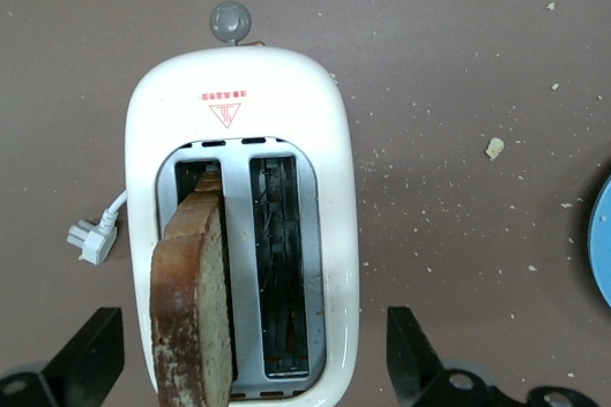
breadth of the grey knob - 24 mm
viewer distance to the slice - 176 mm
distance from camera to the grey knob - 254 mm
